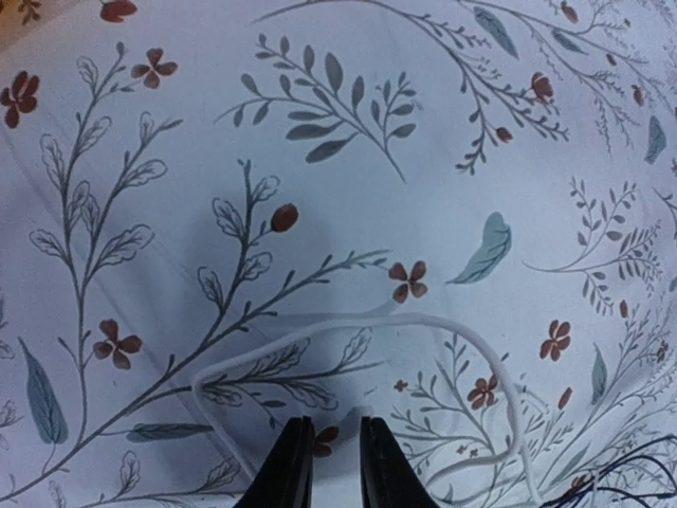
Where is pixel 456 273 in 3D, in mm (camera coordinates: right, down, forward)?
(36, 7, 103)

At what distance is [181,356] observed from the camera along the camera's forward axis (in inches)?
3.43

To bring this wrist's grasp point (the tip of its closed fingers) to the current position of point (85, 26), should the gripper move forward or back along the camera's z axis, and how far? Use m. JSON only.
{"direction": "back", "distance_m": 0.019}

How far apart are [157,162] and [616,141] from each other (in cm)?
17.3

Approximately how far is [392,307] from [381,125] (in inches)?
2.00

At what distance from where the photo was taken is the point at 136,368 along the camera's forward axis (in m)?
0.08

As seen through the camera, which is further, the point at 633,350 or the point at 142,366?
the point at 633,350

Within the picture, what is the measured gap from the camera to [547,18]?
0.357 ft

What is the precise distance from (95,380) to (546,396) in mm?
154

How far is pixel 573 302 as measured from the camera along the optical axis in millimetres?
115

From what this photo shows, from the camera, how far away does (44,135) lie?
0.07m

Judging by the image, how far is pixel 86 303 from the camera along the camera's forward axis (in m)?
0.08

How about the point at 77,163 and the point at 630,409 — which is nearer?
the point at 77,163

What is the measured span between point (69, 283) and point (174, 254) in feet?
0.11

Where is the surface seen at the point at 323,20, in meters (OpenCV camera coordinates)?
(-0.004, -0.066, 0.090)

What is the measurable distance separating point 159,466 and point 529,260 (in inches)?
5.31

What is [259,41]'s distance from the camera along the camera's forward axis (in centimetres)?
8.7

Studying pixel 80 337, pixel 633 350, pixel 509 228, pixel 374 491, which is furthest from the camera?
pixel 633 350

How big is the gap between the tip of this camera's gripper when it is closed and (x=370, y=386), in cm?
1.6

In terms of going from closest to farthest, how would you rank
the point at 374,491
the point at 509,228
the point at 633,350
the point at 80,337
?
the point at 374,491, the point at 80,337, the point at 509,228, the point at 633,350

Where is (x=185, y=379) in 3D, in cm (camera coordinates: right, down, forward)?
(-4.0, 3.5, 8.7)

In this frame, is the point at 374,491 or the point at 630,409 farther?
the point at 630,409

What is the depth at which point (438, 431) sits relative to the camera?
10.5 cm

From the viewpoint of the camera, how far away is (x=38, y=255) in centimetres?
7.7

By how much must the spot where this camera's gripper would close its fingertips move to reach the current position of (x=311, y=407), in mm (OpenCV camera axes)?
(-7, -7, 2)

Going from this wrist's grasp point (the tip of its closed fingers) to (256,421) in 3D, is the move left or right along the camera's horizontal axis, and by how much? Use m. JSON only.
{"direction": "left", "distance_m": 0.023}

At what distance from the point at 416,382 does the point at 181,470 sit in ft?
0.25
